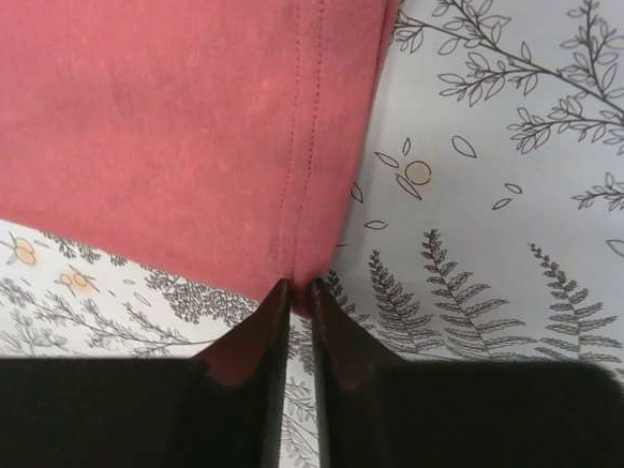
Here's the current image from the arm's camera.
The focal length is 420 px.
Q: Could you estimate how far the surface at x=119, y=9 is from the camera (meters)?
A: 0.121 meters
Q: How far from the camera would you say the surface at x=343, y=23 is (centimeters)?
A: 10.5 centimeters
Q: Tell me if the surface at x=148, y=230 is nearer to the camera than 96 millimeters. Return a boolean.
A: false
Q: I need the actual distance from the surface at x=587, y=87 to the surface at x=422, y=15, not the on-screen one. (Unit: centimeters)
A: 4.2 centimeters
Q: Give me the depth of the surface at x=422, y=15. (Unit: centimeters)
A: 10.2 centimeters
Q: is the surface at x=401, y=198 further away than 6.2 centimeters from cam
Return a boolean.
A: true
